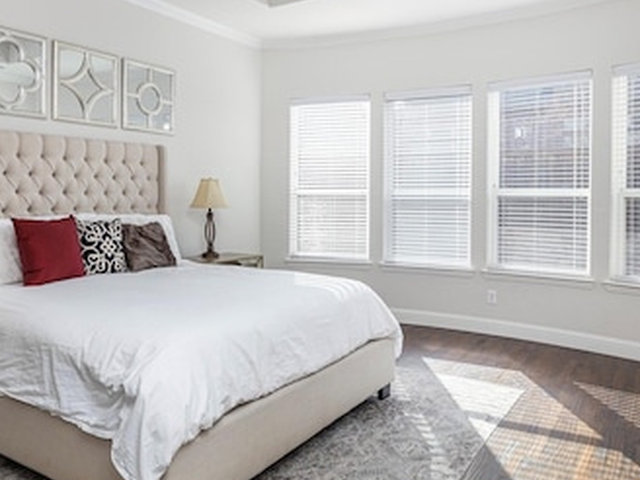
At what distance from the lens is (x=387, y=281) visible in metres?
5.70

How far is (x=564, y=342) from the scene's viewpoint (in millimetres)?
4901

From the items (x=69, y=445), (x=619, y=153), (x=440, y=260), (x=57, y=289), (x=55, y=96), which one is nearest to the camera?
(x=69, y=445)

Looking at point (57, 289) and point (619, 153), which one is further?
point (619, 153)

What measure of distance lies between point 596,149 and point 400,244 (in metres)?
1.87

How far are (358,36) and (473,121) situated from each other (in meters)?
1.42

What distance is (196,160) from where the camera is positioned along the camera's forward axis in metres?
5.15

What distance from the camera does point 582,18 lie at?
4.62 m

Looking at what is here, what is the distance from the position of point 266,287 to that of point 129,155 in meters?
1.99

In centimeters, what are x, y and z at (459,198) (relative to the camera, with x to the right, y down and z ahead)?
(125, -40, 535)

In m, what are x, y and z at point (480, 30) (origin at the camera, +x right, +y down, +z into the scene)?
(1.39, -1.86, 5.06)

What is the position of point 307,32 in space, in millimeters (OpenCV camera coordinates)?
(-143, -2066, 5509)

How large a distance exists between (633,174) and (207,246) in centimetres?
352

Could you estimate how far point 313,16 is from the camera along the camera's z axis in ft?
16.3

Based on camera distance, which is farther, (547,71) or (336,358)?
(547,71)

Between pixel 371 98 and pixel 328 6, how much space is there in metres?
1.16

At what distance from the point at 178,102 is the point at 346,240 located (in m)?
2.20

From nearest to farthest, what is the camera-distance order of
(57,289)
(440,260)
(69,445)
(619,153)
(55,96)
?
1. (69,445)
2. (57,289)
3. (55,96)
4. (619,153)
5. (440,260)

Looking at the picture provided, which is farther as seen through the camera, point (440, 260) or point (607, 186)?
point (440, 260)

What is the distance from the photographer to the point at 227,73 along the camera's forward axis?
546 centimetres

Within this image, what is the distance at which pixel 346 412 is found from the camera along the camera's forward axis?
319 cm

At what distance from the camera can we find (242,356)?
2.30 meters

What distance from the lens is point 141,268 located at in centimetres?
370
